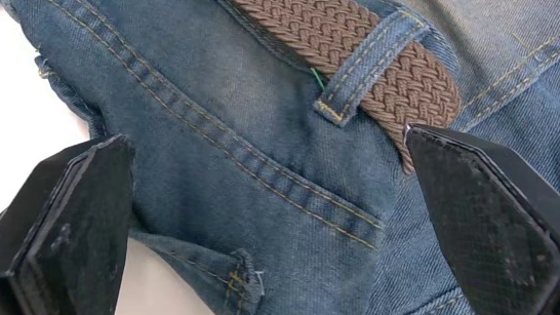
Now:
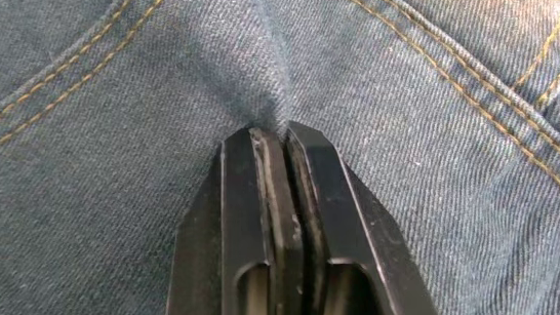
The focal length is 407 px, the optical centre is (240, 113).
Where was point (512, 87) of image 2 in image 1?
out of view
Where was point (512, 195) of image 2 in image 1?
out of view
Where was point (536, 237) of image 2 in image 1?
out of view
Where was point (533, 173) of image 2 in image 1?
out of view
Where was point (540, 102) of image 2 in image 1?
out of view
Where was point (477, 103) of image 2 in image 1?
out of view
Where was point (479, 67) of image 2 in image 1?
out of view
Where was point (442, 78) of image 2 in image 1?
out of view
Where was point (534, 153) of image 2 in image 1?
out of view
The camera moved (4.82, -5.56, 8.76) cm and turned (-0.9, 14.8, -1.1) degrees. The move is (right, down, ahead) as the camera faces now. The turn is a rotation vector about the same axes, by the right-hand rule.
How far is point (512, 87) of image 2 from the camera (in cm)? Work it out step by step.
In image 1: out of view, so can't triangulate
Depth ~ 9.8 cm
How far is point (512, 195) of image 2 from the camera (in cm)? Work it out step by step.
In image 1: out of view, so can't triangulate
Depth ~ 9.3 cm
